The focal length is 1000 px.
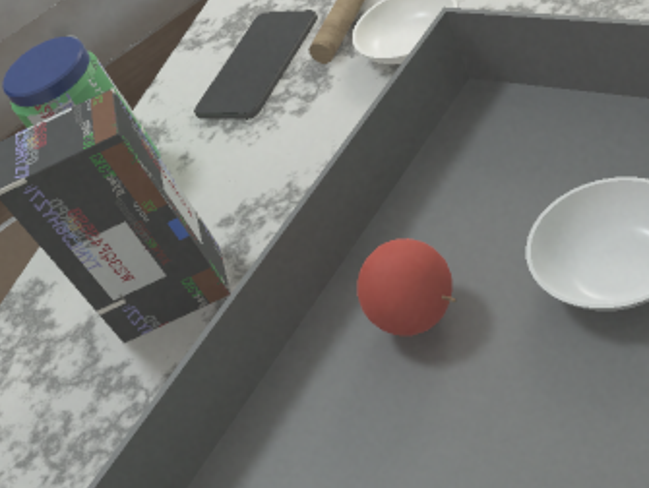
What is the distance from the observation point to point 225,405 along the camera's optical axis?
70.2 centimetres

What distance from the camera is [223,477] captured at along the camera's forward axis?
682 millimetres

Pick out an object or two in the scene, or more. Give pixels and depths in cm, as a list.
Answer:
- bowl (613,243): 68.4 cm
- phone (256,66): 99.6 cm

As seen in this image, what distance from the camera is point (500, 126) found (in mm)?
812

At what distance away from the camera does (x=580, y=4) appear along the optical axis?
884mm

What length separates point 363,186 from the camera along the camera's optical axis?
30.64 inches

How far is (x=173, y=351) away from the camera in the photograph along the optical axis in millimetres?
785

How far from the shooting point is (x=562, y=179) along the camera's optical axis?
0.747 metres

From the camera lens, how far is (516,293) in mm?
692

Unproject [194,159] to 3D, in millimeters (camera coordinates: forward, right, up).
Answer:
(945, -121, 79)
